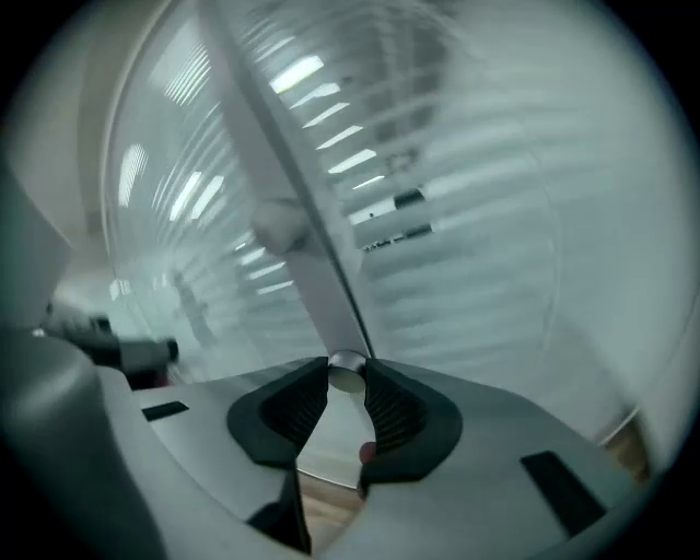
**Given the spot at pixel (x=370, y=188) and the spot at pixel (x=237, y=181), return the one closer to the camera.**
the spot at pixel (x=370, y=188)

**what is distance between the wand cap @ (x=346, y=368) and the spot at pixel (x=237, y=181)
(Unit: inches)**
roughly 7 inches

**Out of the spot at pixel (x=420, y=324) and the spot at pixel (x=345, y=153), which is closer in?**
the spot at pixel (x=345, y=153)

**Checking: how far is the spot at pixel (x=314, y=256) from my camera right now? (Unit: inches)**
roughly 4 inches

**Which one's further back, the spot at pixel (x=228, y=299) or the wand cap @ (x=346, y=368)?**
the spot at pixel (x=228, y=299)

**The spot at pixel (x=345, y=153) and the spot at pixel (x=228, y=299): distance? (Unit: inches)**
roughly 8 inches

